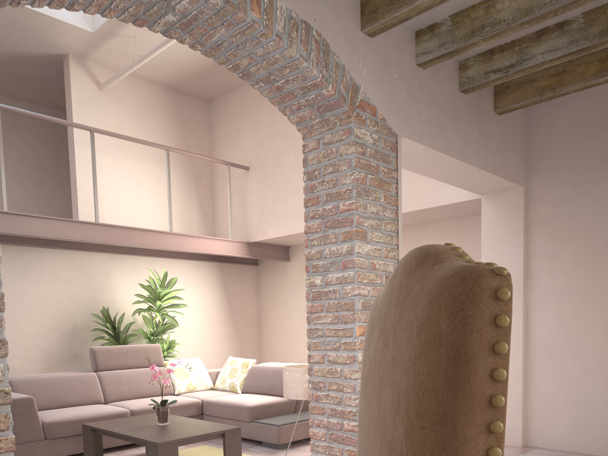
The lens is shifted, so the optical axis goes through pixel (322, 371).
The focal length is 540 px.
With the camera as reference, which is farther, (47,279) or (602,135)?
(47,279)

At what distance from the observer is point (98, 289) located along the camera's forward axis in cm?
639

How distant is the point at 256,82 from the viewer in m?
2.86

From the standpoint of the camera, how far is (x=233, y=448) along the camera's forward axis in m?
4.06

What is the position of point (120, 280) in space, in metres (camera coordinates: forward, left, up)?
(6.58, 2.46, 1.12)

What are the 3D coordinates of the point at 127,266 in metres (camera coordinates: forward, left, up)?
(6.65, 2.40, 1.30)

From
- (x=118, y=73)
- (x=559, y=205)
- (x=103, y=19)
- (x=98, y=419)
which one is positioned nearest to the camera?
(x=559, y=205)

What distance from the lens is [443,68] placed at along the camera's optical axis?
3564mm

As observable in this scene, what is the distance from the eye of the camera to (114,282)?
6.53m

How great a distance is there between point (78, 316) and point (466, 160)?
4.62 meters

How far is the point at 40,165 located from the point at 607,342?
7513mm

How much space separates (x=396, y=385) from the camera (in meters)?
0.79

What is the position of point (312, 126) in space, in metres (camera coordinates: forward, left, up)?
(3.10, 0.06, 1.41)

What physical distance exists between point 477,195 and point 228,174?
3.36m

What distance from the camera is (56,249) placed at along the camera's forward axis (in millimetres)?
6006

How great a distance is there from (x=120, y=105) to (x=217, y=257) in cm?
217

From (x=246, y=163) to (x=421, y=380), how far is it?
23.1 feet

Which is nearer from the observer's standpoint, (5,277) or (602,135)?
(602,135)

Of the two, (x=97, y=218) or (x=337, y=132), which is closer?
(x=337, y=132)

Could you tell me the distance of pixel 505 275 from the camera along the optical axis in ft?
2.20

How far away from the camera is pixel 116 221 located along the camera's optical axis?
6.61 m

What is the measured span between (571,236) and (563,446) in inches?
69.0

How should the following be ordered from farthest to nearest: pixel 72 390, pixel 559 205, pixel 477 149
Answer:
pixel 72 390 → pixel 559 205 → pixel 477 149
